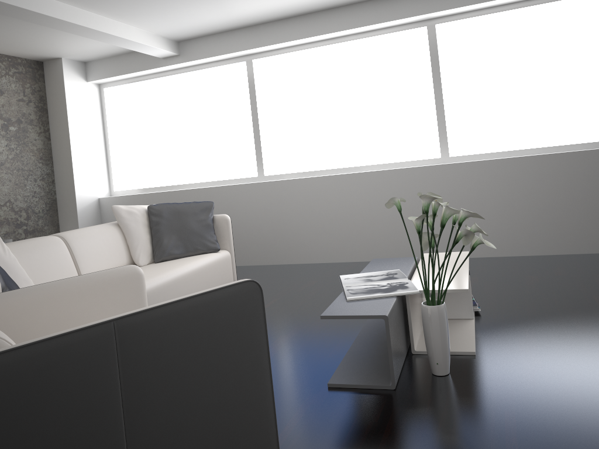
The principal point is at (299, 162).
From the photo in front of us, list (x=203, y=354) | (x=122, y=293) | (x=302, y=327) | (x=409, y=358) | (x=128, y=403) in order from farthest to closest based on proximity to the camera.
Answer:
(x=302, y=327)
(x=409, y=358)
(x=122, y=293)
(x=203, y=354)
(x=128, y=403)

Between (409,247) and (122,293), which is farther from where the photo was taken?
(409,247)

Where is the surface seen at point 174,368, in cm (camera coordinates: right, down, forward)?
(-32, 52, 131)

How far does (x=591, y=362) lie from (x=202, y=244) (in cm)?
272

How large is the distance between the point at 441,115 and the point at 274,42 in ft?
6.00

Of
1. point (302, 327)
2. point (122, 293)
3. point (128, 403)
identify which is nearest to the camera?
point (128, 403)

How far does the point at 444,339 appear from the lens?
2235mm

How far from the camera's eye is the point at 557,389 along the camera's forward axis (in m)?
2.02

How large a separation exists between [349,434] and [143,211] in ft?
8.84

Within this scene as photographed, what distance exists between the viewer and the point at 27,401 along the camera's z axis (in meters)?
1.07

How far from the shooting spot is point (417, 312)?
277cm

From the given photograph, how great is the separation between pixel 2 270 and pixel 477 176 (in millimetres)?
3733

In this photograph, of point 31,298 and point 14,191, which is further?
point 14,191

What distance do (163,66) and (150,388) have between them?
16.2 ft

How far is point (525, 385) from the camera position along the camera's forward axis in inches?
81.8

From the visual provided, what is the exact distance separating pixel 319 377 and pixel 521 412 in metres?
0.88

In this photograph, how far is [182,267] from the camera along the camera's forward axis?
3.52m

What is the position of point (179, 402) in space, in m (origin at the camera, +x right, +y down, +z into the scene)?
(-0.30, 0.61, 1.31)

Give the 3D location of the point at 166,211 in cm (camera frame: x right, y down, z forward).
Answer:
(-106, 39, 409)

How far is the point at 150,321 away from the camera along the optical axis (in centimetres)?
128

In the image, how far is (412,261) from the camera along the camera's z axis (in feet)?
10.6

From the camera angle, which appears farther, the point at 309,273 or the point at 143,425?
the point at 309,273

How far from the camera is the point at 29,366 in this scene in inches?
42.4
